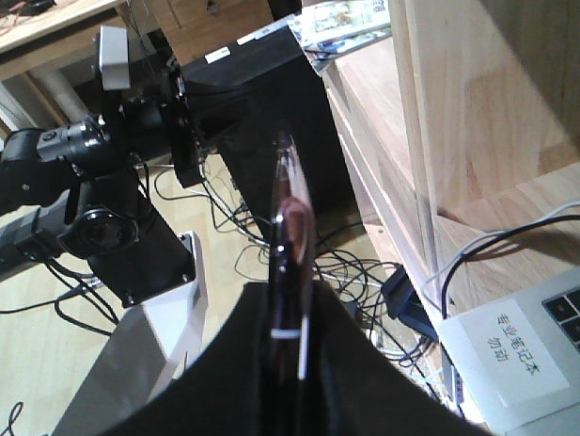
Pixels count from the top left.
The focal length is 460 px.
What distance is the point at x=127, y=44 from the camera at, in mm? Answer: Looks like 391 mm.
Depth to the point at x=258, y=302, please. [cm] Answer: 10.2 cm or so.
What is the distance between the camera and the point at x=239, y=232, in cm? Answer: Roughly 167.3 cm.
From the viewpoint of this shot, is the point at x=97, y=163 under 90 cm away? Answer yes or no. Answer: yes
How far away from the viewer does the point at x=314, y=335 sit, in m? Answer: I'd estimate 0.095 m.
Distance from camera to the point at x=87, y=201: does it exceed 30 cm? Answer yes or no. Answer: yes
